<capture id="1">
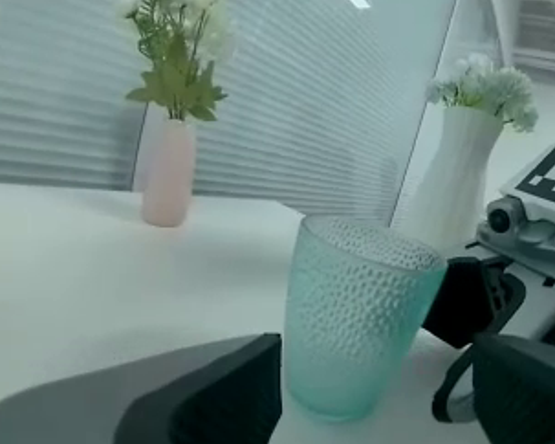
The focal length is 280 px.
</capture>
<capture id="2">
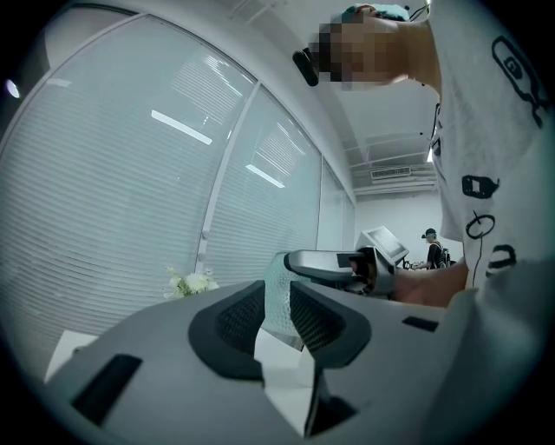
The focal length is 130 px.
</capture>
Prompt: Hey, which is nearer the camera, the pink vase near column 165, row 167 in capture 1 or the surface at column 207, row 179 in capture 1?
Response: pink vase near column 165, row 167 in capture 1

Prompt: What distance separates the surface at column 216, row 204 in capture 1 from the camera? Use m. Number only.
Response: 0.509

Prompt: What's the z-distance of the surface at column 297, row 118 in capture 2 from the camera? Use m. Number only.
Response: 1.113

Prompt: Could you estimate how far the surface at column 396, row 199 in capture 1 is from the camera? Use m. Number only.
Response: 1.225

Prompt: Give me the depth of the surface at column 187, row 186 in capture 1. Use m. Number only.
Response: 0.358

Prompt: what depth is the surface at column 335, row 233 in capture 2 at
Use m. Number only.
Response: 1.820

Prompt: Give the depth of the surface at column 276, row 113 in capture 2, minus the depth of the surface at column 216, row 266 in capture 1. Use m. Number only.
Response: 0.634

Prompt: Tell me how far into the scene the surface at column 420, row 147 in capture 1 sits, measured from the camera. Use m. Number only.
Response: 1.216

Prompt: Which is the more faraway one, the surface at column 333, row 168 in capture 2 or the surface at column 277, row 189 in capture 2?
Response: surface at column 333, row 168 in capture 2

